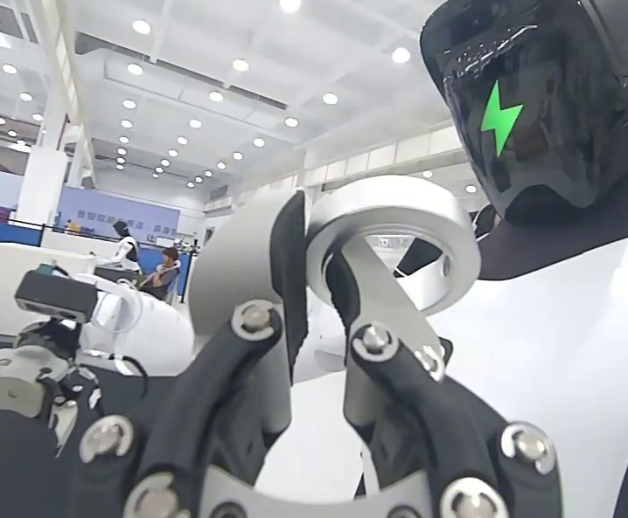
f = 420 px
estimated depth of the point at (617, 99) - 30.5 centimetres
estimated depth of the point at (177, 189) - 817.3 centimetres
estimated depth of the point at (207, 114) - 819.6 centimetres
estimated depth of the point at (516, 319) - 29.6 centimetres
